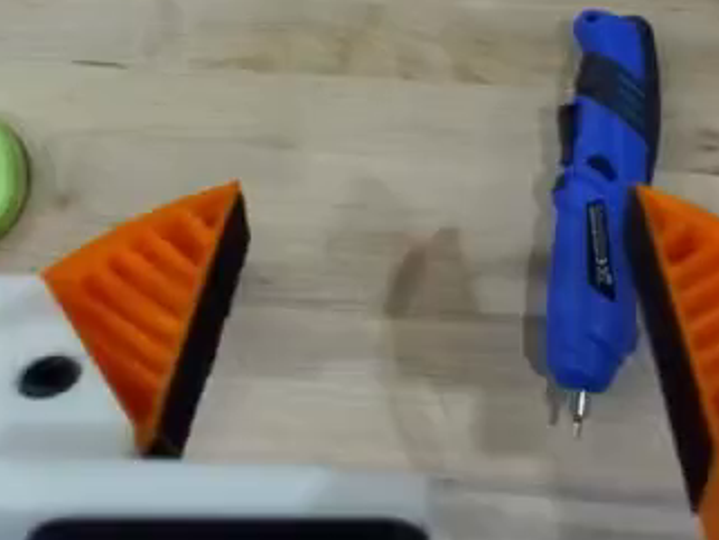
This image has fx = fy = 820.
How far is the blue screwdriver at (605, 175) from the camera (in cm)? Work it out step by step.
Actual span ≈ 20.0 cm
Edges: (592, 394), (615, 16)
Span in the image = √((615 − 592)² + (394 − 16)²) = 379 px
Distance from the camera = focal length × actual span ÷ span in the image = 820 × 20.0 ÷ 379 = 43.3 cm
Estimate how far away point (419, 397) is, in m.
0.451
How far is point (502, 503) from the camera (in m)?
0.438
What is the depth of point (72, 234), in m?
0.479
